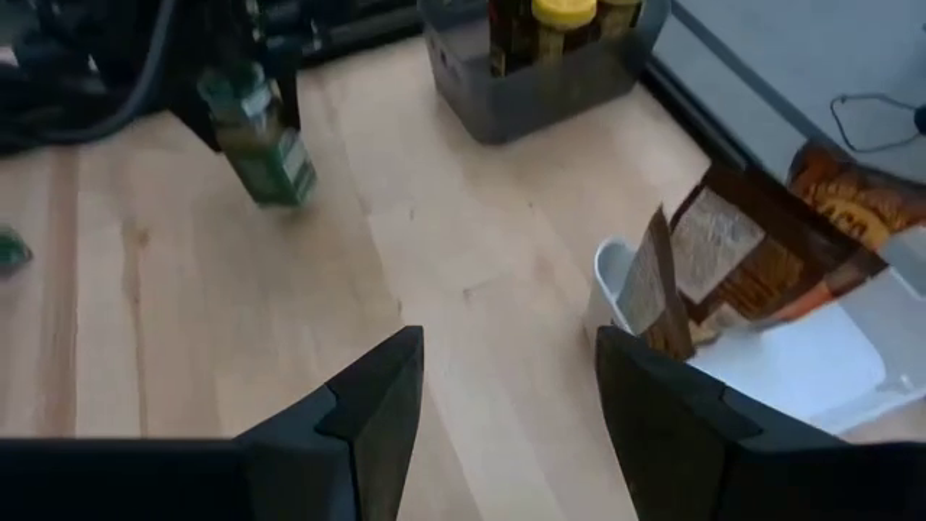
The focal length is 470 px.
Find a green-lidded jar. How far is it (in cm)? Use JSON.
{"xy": [262, 145], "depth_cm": 32.4}
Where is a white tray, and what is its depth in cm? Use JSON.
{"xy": [831, 368], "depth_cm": 31.7}
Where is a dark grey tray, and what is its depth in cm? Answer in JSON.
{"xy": [510, 106], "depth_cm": 39.1}
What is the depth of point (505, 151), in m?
0.432
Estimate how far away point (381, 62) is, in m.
0.503
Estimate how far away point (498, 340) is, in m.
0.340
